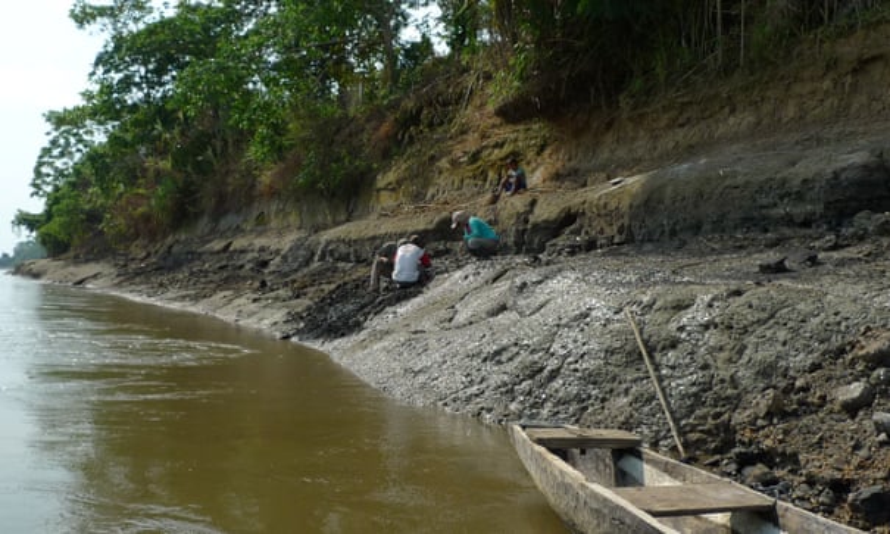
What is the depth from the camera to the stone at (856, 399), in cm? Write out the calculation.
Opposite edges: (834, 397), (873, 397)
Real span across the view ≈ 25.1 cm
Span in the image = 873 − 834 = 39 px
Focal length ≈ 760 px
Depth = focal length × real span / span in the image = 760 × 25.1 / 39 = 489.1 cm
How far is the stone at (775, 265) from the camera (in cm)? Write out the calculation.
Opposite edges: (757, 268), (787, 264)
Real span across the view ≈ 27.9 cm
Span in the image = √((787 − 757)² + (268 − 264)²) = 30 px
Depth = focal length × real span / span in the image = 760 × 27.9 / 30 = 706.8 cm
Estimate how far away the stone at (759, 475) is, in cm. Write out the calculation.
Opposite edges: (740, 476), (777, 476)
Real span across the view ≈ 22.5 cm
Span in the image = 777 − 740 = 37 px
Depth = focal length × real span / span in the image = 760 × 22.5 / 37 = 462.2 cm
